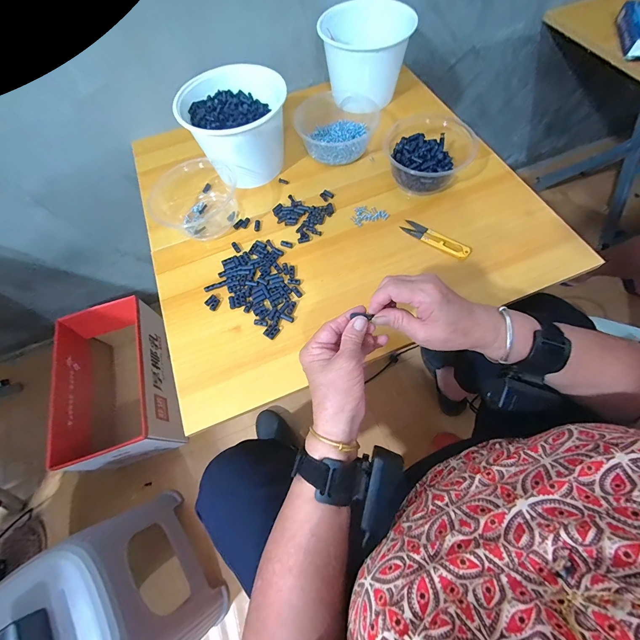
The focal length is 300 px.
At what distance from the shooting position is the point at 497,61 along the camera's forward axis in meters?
0.663

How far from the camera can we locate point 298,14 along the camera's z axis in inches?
19.59

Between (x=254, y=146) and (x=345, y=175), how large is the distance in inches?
5.93

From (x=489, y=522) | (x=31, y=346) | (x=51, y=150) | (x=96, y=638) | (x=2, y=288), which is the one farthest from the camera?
(x=31, y=346)

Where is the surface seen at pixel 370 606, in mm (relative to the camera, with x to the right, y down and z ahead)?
(33, 188, 195)

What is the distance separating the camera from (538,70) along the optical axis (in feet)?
2.326

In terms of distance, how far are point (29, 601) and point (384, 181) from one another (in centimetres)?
84.8

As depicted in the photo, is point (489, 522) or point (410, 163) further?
point (410, 163)

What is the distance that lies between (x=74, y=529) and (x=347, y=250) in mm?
963

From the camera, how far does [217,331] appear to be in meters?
0.402

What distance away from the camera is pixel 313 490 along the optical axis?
9.97 inches

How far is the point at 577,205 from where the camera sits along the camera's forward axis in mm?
895

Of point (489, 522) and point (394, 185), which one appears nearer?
point (489, 522)

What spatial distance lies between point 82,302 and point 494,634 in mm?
1091

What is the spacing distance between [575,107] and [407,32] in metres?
0.639

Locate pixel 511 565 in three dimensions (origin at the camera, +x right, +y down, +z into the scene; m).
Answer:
(0.111, 0.142, 0.172)

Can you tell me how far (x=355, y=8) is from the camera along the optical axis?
1.499 ft

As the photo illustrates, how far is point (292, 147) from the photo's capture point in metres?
0.556

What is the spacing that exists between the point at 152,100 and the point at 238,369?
1.701 ft

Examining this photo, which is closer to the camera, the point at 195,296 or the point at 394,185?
the point at 195,296

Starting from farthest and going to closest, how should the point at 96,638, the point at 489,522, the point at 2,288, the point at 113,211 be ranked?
the point at 2,288, the point at 113,211, the point at 96,638, the point at 489,522

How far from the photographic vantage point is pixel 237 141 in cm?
43.6

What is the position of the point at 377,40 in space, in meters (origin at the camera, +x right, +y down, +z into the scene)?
(0.092, -0.448, 0.477)
